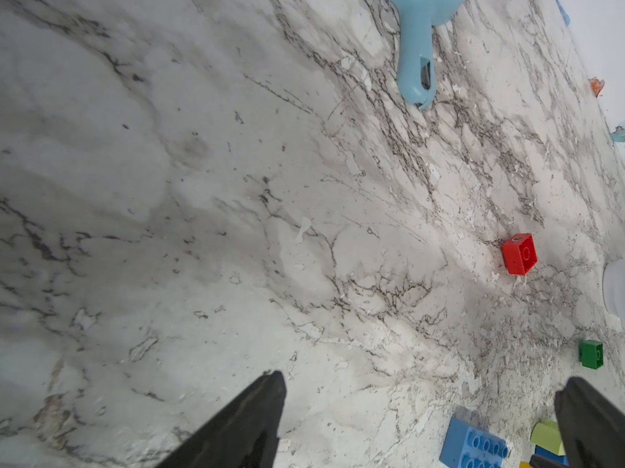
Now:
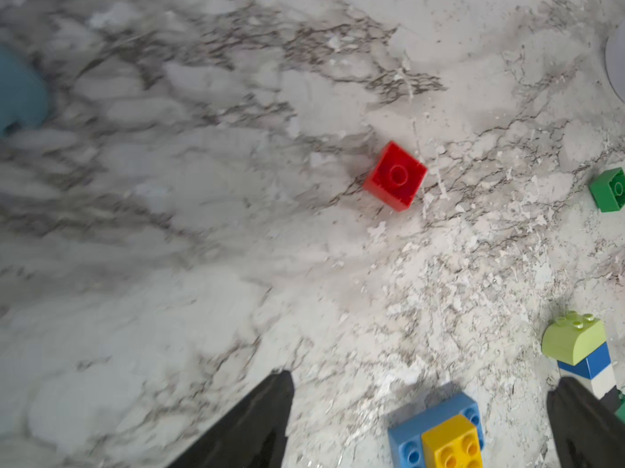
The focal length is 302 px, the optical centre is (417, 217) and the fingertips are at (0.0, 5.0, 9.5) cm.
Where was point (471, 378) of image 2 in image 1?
[495, 421]
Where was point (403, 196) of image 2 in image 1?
[525, 268]
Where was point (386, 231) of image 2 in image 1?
[497, 280]
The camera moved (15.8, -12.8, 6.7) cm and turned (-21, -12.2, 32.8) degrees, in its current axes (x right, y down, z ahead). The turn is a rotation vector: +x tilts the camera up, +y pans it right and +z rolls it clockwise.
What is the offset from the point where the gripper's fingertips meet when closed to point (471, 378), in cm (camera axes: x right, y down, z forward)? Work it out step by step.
Match in image 1: (495, 421)
Lens distortion: small
Without the rotation = (495, 421) rotated by (21, 12.2, -32.8) degrees = (619, 219)
Disparity in y = 219 − 378 = -159 px
Pixels from centre = 219 − 217 = 2 px
Depth = (focal length × move down − pixels from centre × move ahead) ÷ disparity = (302 × (-12.8) − 2 × 6.7) ÷ (-159) = (-3865.6 − 13.4) ÷ (-159) = -3879 ÷ (-159) = 24.4 cm
Right of the camera ≈ 4.3 cm
Down from the camera ≈ 12.2 cm
Offset = (right, down, depth) − fingertips = (4.3, 12.2, 24.4) − (0.0, 5.0, 9.5) = (4.3, 7.2, 14.9) cm
Between the fingers? no
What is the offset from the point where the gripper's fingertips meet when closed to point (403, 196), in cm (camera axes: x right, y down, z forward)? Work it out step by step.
Match in image 1: (525, 268)
Lens distortion: small
Without the rotation = (525, 268) rotated by (21, 12.2, -32.8) degrees = (588, 62)
Disparity in x = 588 − 403 = 185 px
Pixels from centre = 588 − 417 = 171 px
Depth = (focal length × move right − pixels from centre × move ahead) ÷ disparity = (302 × 15.8 − 171 × 6.7) ÷ 185 = (4771.6 − 1145.7) ÷ 185 = 3625.9 ÷ 185 = 19.6 cm
Right of the camera ≈ -0.9 cm
Down from the camera ≈ -1.2 cm
Offset = (right, down, depth) − fingertips = (-0.9, -1.2, 19.6) − (0.0, 5.0, 9.5) = (-0.9, -6.2, 10.1) cm
Between the fingers? no
